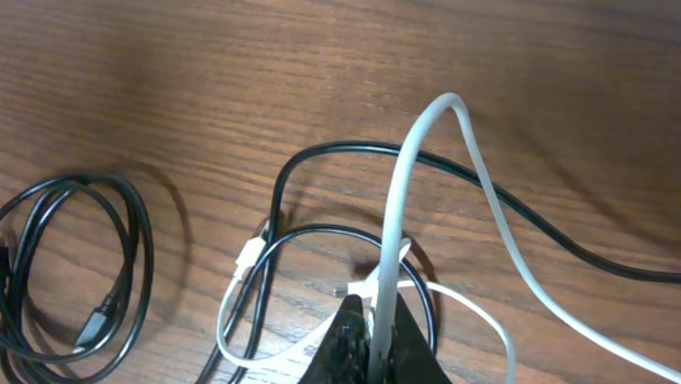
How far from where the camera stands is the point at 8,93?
282 millimetres

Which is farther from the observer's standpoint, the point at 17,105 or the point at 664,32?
the point at 17,105

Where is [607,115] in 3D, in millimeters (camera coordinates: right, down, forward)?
(135, -39, 206)

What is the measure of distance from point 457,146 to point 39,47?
0.896 feet

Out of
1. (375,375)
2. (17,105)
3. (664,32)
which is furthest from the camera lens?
(17,105)

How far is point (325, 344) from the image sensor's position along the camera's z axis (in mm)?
74

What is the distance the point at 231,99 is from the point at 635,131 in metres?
0.22

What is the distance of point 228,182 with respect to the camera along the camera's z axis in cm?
24.4

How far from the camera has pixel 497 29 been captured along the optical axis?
222 mm

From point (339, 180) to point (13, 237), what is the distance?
207 mm

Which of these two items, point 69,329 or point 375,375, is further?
point 69,329

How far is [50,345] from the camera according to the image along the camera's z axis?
0.845 feet

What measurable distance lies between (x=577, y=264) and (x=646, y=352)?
0.05 metres

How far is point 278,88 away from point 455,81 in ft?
0.33

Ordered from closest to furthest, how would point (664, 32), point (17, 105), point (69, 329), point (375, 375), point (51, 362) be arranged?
point (375, 375) → point (664, 32) → point (51, 362) → point (69, 329) → point (17, 105)

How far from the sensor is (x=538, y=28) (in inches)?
8.55

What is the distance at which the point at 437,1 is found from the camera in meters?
0.23

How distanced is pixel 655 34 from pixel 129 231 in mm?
305

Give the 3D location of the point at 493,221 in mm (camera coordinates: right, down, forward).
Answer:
(78, 15, 212)

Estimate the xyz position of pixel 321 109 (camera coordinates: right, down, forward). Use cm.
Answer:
(-1.0, -4.6, 23.7)

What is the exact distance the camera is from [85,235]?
260 millimetres

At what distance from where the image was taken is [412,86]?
0.748 ft

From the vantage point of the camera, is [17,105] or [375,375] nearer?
[375,375]
